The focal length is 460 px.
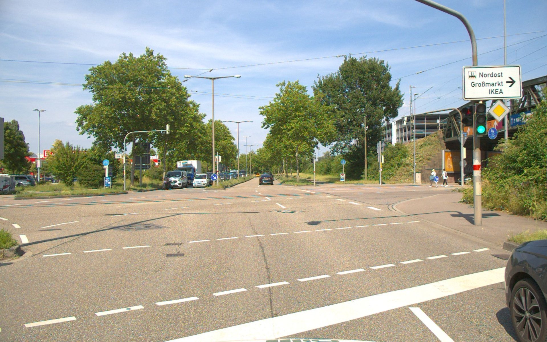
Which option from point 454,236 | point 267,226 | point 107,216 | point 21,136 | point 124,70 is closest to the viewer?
point 454,236

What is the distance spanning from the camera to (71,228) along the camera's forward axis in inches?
477

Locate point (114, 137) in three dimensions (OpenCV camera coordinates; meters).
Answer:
(-17.54, -3.13, 49.29)

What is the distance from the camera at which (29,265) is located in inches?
289

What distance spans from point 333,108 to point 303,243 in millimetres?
50451

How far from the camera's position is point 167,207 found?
18.8 m

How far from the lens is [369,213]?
1605 centimetres

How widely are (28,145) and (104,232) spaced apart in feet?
158

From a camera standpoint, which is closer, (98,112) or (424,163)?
(98,112)

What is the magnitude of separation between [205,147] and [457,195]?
57.9m

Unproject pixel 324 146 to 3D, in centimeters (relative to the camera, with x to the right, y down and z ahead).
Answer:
(606, -272, 5971)

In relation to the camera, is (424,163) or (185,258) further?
(424,163)

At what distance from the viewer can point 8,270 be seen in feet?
22.8

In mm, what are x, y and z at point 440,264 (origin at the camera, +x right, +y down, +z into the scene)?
(2621, 1486, 7424)

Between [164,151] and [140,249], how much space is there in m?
55.8

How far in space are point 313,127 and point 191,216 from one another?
43.3 meters

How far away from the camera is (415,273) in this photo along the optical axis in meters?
6.76

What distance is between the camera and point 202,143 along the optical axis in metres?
77.8

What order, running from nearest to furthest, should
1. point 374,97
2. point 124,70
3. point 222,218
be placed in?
1. point 222,218
2. point 124,70
3. point 374,97

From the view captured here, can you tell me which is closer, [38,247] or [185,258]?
[185,258]

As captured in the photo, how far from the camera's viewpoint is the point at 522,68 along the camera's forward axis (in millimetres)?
12203

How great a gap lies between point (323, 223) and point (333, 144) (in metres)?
59.6

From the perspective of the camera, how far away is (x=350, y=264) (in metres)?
7.39
